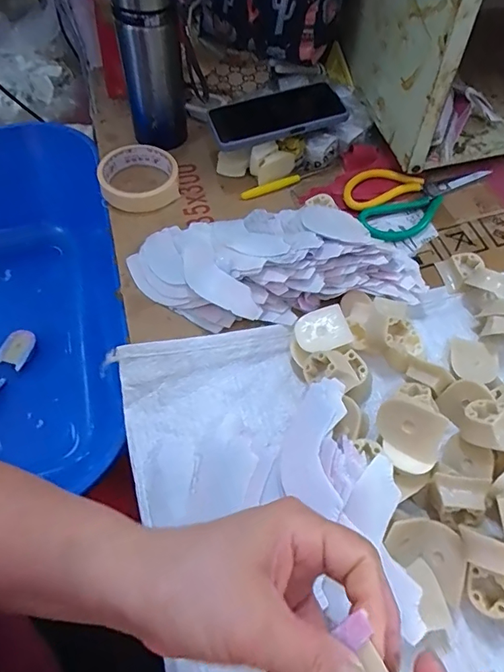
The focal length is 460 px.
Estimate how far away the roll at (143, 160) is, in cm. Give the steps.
Endpoints: (96, 176), (179, 176)
True size ≈ 10.0 cm
Apparent size = 179 − 96 = 83 px
Distance = focal length × true size ÷ apparent size = 460 × 10.0 ÷ 83 = 55.4 cm
